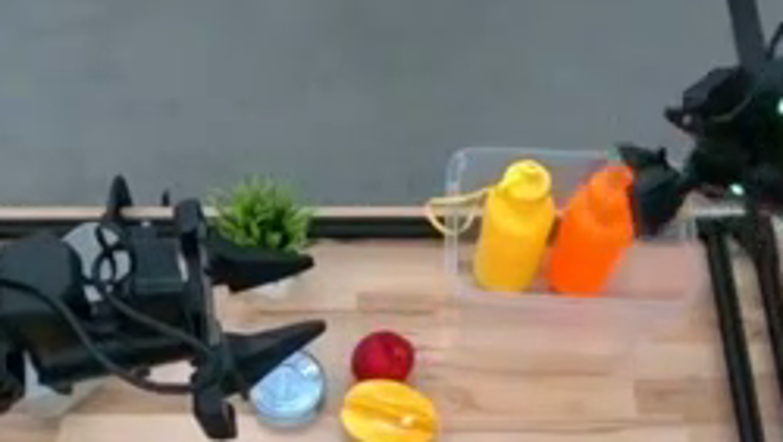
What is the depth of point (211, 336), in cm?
72.2
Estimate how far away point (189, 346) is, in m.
0.716
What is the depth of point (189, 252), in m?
0.756
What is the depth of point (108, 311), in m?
0.714
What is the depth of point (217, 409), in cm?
66.8
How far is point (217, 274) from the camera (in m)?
0.757
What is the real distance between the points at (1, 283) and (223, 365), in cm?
15.6
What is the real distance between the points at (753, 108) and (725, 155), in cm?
4.3
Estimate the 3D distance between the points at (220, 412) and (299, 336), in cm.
8.5
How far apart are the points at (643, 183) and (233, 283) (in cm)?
35.1
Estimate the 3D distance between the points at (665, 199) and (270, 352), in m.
0.367
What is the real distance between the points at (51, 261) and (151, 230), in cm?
7.1
